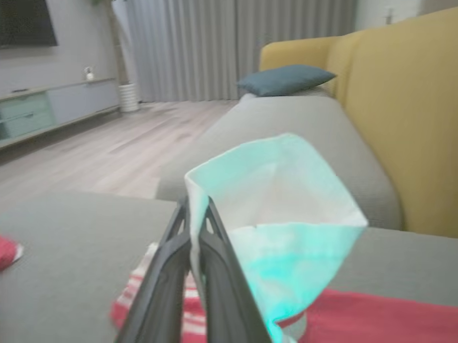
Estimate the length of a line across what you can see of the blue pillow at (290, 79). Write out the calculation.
Physical span ≈ 49.6 cm
Edges: (246, 89), (328, 71)
Apparent span = √((328 - 246)² + (89 - 71)²) = 84 px
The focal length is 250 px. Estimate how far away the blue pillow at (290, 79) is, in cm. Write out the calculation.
Distance from the camera = focal length × physical span / apparent span = 250 × 49.6 / 84 = 147.6 cm
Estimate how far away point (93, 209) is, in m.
0.456
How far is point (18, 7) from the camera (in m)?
2.142
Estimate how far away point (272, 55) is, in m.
2.509
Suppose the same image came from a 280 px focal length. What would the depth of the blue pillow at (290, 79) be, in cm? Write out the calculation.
Distance from the camera = focal length × physical span / apparent span = 280 × 49.6 / 84 = 165.3 cm
